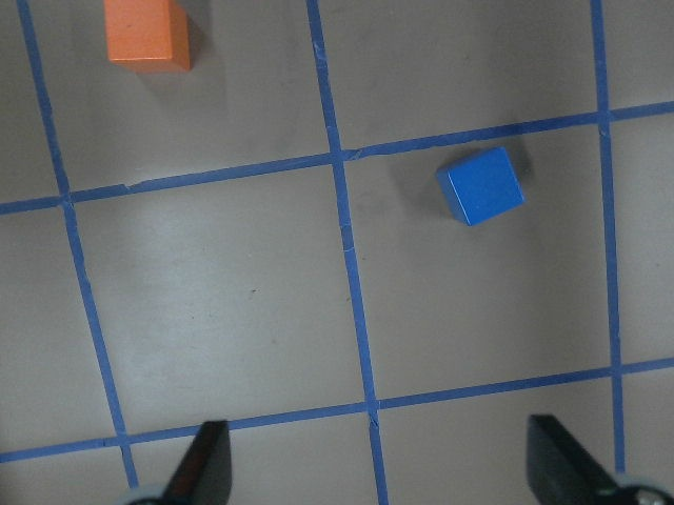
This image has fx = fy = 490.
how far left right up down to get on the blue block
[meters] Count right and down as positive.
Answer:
[0.100, -0.084]
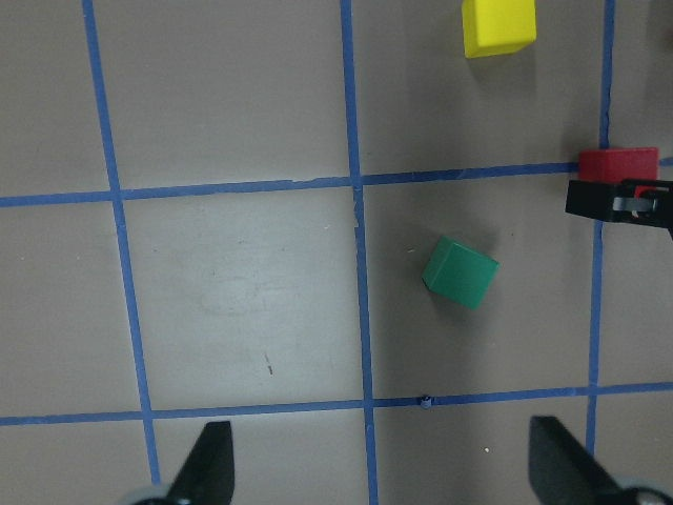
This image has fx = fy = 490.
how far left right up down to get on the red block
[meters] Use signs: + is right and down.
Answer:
[0.218, -0.105]
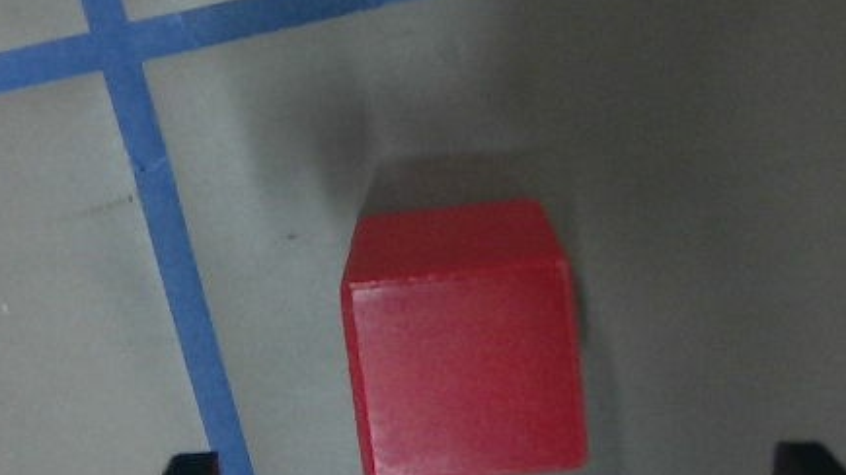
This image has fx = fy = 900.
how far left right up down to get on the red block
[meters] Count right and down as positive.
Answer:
[-0.005, -0.022]
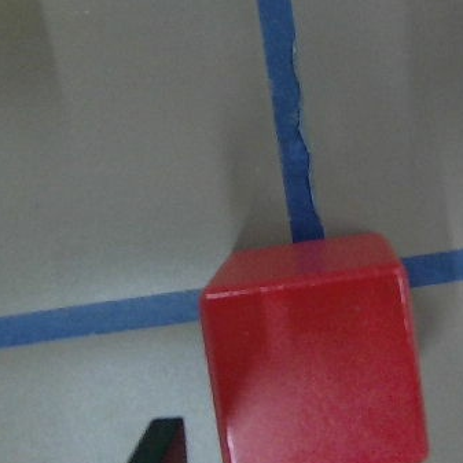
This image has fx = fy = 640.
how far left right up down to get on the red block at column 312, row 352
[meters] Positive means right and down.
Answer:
[-0.015, -0.022]
